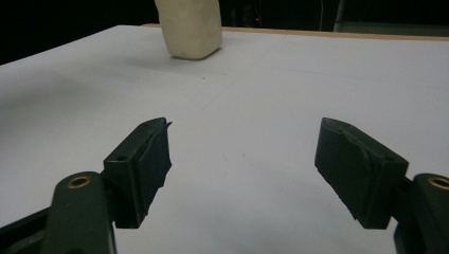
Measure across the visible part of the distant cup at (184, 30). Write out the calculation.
Physical size ~ 9.6 cm
Endpoints: (162, 30), (221, 30)
Apparent size = 221 - 162 = 59 px
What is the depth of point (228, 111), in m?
0.248
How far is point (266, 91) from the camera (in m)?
0.273
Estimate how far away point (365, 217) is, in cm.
7.5
